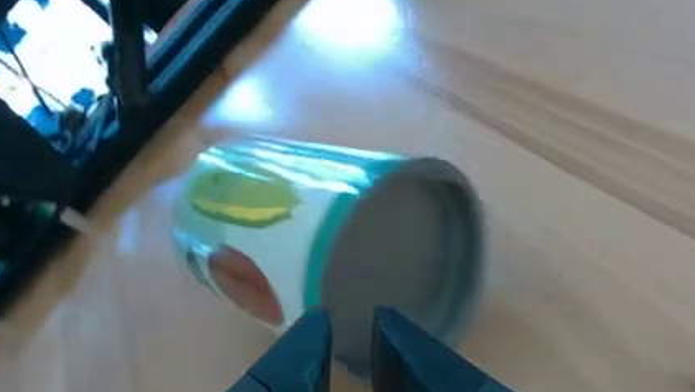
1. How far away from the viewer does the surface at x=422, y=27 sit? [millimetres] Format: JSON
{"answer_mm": 274}
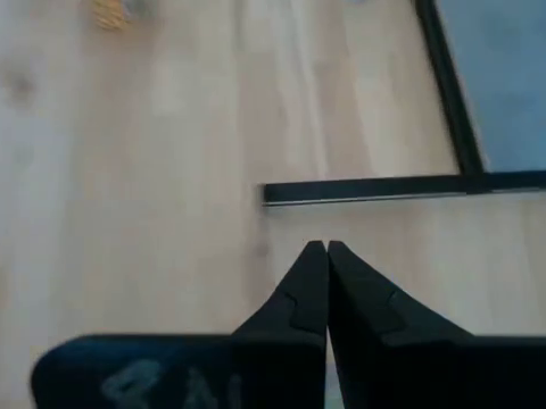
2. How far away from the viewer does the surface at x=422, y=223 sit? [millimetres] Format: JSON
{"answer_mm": 235}
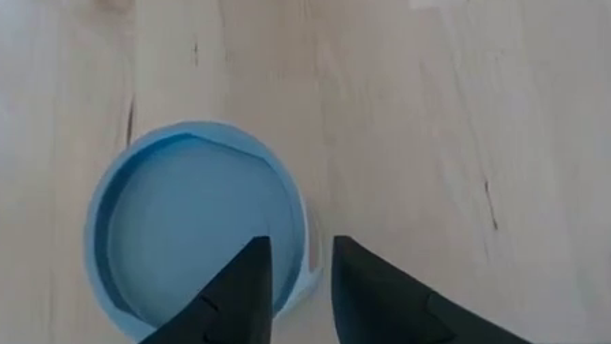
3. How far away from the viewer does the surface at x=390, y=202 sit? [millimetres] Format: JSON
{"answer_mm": 194}
